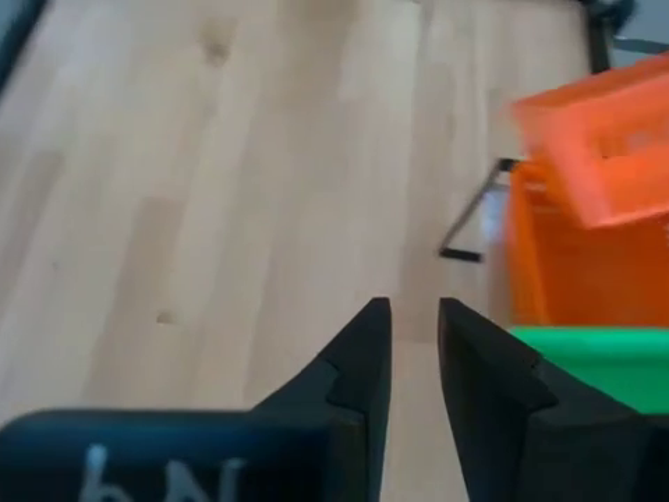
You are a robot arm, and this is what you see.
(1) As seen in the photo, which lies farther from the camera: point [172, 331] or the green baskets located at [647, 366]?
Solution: Point [172, 331].
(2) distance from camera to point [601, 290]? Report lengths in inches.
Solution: Looks like 12.1 inches.
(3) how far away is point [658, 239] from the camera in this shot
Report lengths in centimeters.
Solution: It's roughly 31.3 centimeters from the lens.
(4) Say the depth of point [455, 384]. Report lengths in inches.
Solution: 3.5 inches from the camera.
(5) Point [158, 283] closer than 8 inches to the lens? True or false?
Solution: False.
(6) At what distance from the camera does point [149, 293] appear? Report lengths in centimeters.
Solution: About 45.9 centimeters.
